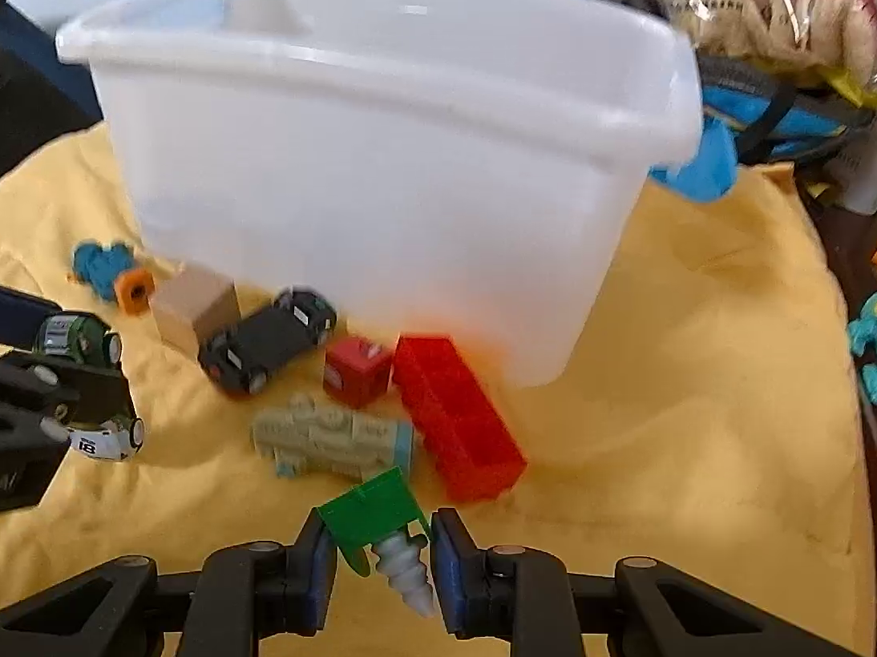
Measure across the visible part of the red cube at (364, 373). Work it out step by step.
Physical size ≈ 2.7 cm
Edge pixels: (325, 367), (389, 378)
Apparent size = sqrt((389 - 325)^2 + (378 - 367)^2) = 65 px
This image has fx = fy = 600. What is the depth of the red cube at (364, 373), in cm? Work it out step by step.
Distance = focal length * physical size / apparent size = 600 * 2.7 / 65 = 24.9 cm
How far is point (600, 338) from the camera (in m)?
0.29
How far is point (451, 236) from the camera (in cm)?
22.2
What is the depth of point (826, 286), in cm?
28.7
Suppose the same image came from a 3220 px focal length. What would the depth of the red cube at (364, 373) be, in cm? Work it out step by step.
Distance = focal length * physical size / apparent size = 3220 * 2.7 / 65 = 133.8 cm
